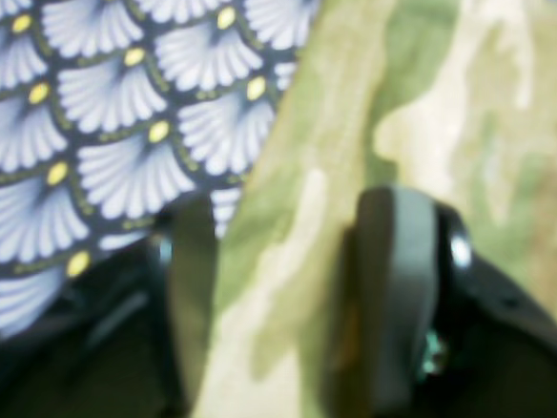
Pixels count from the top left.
The camera is separated from the spot at pixel (532, 95) by 5.1 inches.
As the crow flies, the spot at pixel (362, 136) to the spot at pixel (344, 180) is 0.5 inches.
The range from the camera to the spot at pixel (344, 180) is 4.9 inches.
In this image, the depth of the spot at pixel (362, 136) is roughly 5.1 inches.
The camera is separated from the spot at pixel (105, 26) by 6.3 inches.
The 3D distance between the spot at pixel (432, 109) and the spot at pixel (532, 95) comes to 1.0 inches.
The picture puts the spot at pixel (432, 109) at a depth of 5.1 inches.
The distance from the camera to the spot at pixel (215, 389) is 4.2 inches.
